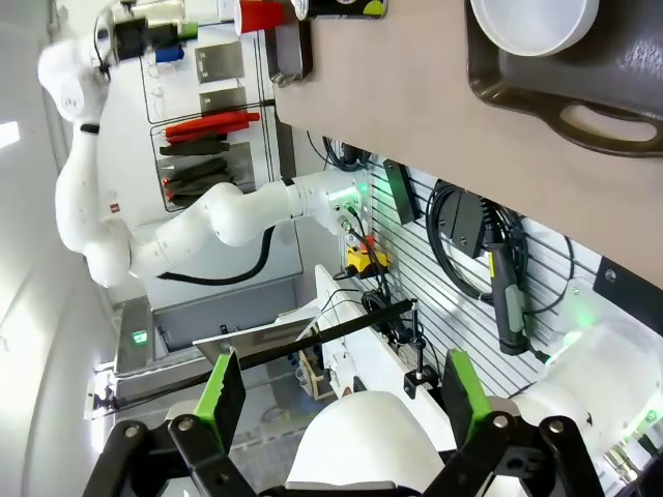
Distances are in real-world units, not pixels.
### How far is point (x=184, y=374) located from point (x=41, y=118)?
3.122 metres

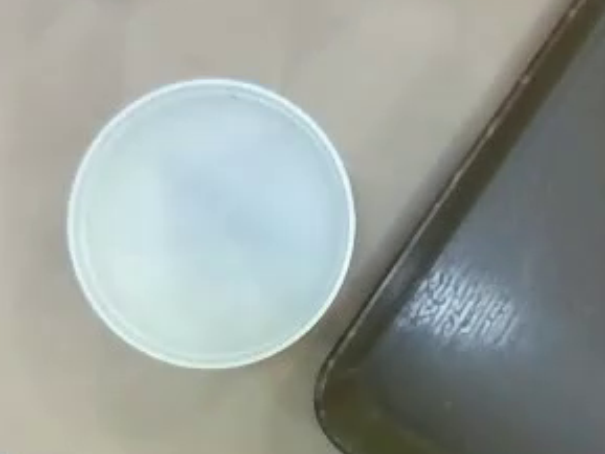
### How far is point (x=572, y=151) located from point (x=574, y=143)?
0.004 metres

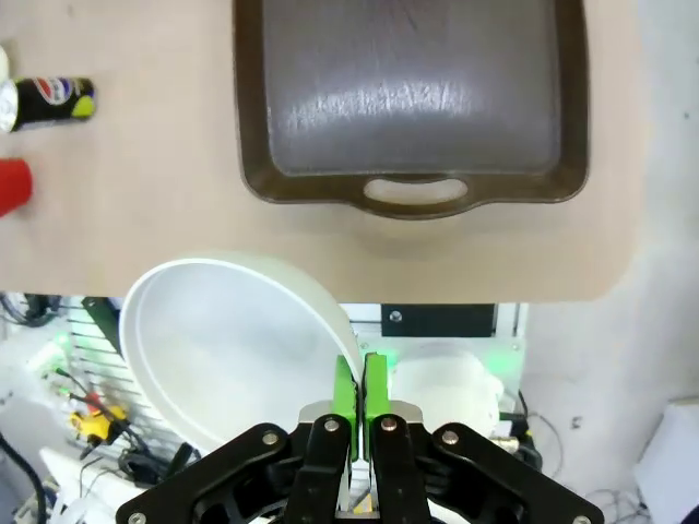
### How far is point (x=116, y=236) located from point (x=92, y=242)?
0.044 metres

